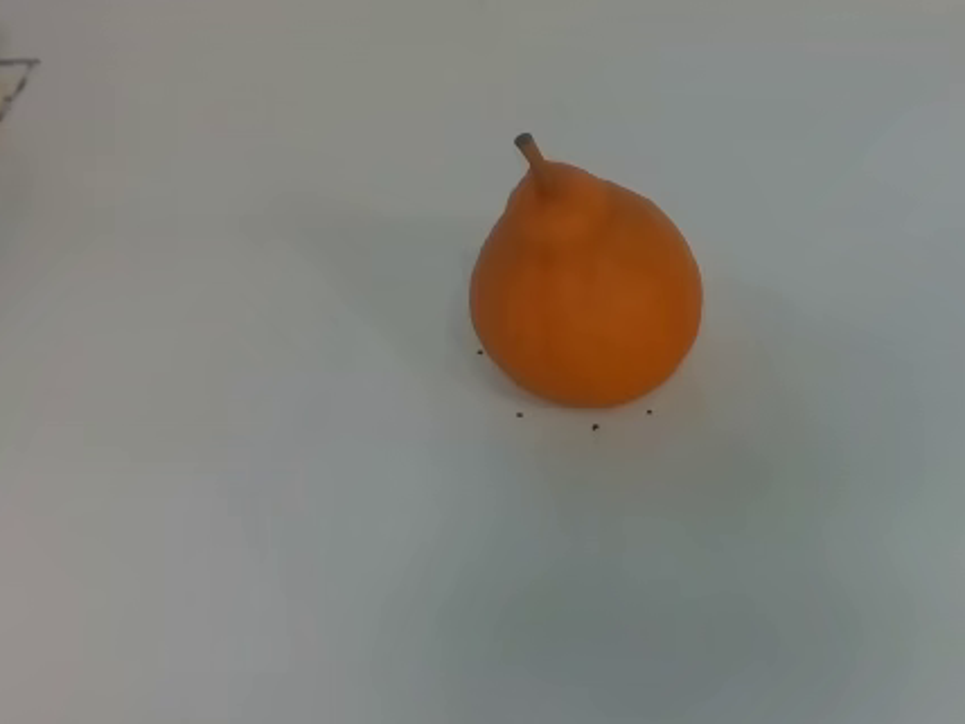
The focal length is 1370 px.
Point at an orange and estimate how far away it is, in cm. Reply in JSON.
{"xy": [587, 287], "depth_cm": 44.9}
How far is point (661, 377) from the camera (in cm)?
47.6
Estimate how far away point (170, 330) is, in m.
0.504
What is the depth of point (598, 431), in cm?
47.1
